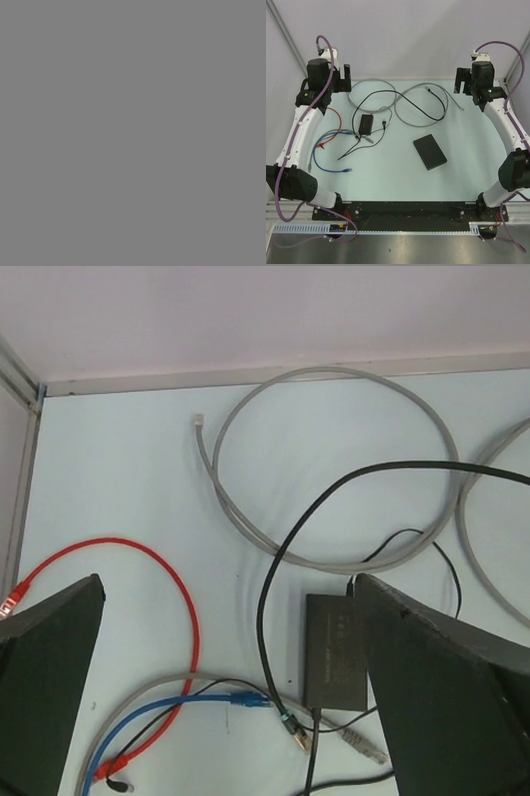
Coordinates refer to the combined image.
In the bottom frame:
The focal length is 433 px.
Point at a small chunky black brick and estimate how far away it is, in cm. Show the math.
Location: (337, 647)
Edges: (335, 595), (335, 709)
Size in pixels = 709 − 595 = 114 px
Real size ≈ 10.4 cm
Depth = focal length × real size / size in pixels = 433 × 10.4 / 114 = 39.5 cm
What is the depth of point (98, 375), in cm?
56.2
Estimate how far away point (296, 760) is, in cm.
40.7
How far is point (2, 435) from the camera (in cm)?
52.6
